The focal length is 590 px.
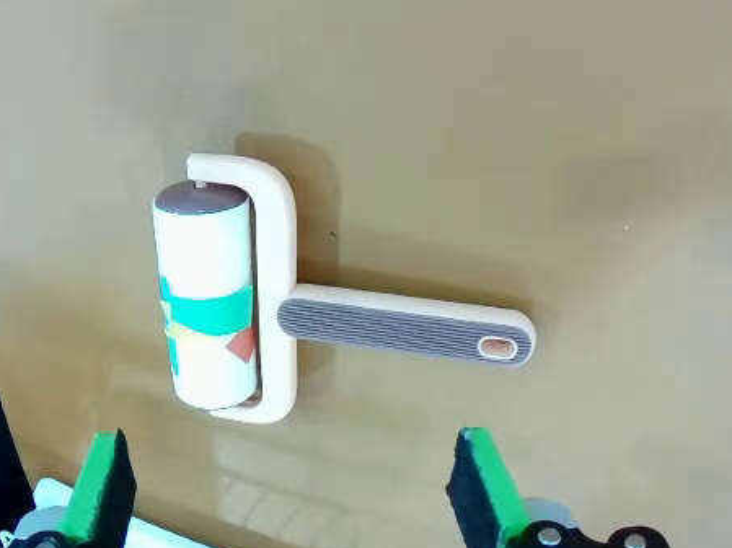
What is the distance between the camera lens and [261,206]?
0.759ft

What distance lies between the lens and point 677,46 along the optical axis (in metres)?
0.190

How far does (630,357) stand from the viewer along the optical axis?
0.251 meters

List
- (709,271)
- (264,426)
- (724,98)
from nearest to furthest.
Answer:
(724,98), (709,271), (264,426)

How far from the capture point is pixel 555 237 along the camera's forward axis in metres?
0.240

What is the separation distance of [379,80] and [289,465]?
23.6 cm

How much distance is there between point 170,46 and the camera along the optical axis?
254 mm

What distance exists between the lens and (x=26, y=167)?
314 millimetres

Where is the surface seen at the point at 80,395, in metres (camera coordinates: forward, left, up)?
(0.379, 0.201, -0.087)

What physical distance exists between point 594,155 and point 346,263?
122 millimetres

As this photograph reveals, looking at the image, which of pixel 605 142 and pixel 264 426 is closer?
pixel 605 142

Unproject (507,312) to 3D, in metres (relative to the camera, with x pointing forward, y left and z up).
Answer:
(0.236, -0.058, -0.016)

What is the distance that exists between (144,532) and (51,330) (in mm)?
155

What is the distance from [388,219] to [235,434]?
0.588 feet

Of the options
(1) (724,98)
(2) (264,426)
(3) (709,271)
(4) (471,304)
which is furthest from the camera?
(2) (264,426)

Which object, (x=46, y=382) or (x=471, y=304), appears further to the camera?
(x=46, y=382)

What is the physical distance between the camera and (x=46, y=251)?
33.6cm

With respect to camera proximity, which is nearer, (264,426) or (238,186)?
(238,186)

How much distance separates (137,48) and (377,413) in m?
0.225

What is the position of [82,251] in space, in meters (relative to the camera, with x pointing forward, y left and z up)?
(0.326, 0.170, 0.013)

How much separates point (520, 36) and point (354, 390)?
19.3cm

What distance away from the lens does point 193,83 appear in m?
0.259

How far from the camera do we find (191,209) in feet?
0.721
